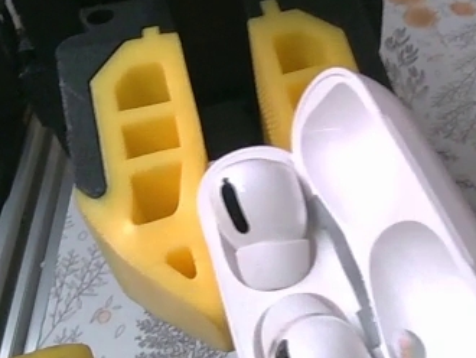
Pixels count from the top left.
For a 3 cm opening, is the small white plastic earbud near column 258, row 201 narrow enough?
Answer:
yes
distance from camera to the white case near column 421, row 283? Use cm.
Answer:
Somewhere near 7.7 cm.
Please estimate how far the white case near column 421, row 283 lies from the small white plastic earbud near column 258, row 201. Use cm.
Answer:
2.8 cm or so.
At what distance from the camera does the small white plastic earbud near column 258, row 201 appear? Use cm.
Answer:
It's 8.8 cm away.
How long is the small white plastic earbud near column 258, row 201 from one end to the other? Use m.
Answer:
Around 0.021 m, longest side.
